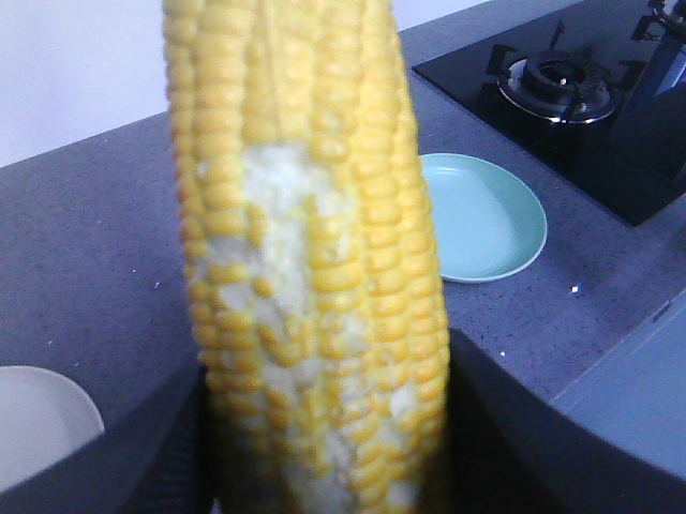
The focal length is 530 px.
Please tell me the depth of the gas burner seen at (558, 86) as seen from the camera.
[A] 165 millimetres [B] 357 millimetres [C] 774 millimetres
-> [C]
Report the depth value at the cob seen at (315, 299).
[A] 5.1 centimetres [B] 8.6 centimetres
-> [B]
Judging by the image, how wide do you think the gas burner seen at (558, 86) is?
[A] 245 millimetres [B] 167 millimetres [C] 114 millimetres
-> [B]
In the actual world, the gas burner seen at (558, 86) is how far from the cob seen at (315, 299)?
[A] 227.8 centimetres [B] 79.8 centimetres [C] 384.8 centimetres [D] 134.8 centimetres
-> [B]
